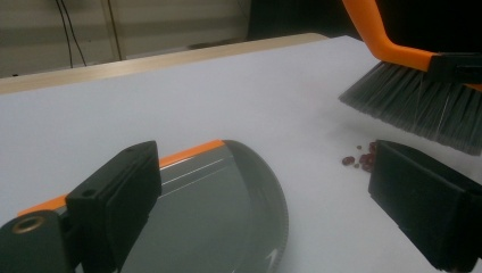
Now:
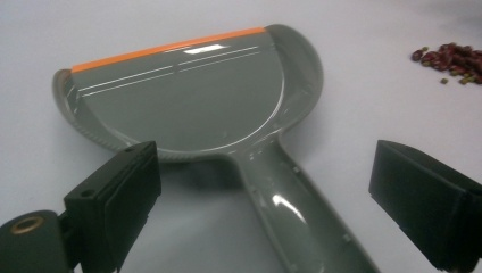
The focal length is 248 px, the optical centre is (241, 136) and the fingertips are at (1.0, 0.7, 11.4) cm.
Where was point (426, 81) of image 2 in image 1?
[363, 180]
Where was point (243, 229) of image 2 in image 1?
out of view
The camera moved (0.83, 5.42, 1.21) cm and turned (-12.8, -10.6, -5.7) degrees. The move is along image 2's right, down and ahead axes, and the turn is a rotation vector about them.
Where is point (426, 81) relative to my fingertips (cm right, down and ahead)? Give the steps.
In image 1: (363, 180)
Lens distortion: small
Corrected for the turn = (363, 180) rotated by (12.8, 10.6, 5.7) degrees = (420, 141)
Disparity in y = 141 − 81 = 60 px
Pixels from centre = 141 − 136 = 5 px
Depth = (focal length × move down − pixels from centre × move ahead) ÷ disparity = (248 × 5.42 − 5 × 1.21) ÷ 60 = (1344.16 − 6.05) ÷ 60 = 1338.11 ÷ 60 = 22.3 cm
Right of the camera ≈ 16.9 cm
Down from the camera ≈ -5.0 cm
Offset = (right, down, depth) − fingertips = (16.9, -5.0, 22.3) − (1.0, 0.7, 11.4) = (15.9, -5.7, 10.9) cm
Between the fingers? no
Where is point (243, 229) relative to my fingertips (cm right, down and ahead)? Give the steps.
In image 1: out of view, so can't triangulate
Estimated depth ≈ 13.2 cm
Right of the camera = (x − centre x) × depth ÷ focal length = (243 − 241) × 13.2 ÷ 248 = 0.1 cm
Down from the camera = (y − centre y) × depth ÷ focal length = (229 − 136) × 13.2 ÷ 248 = 4.9 cm
Offset = (right, down, depth) − fingertips = (0.1, 4.9, 13.2) − (1.0, 0.7, 11.4) = (-0.9, 4.2, 1.8) cm
Between the fingers? no
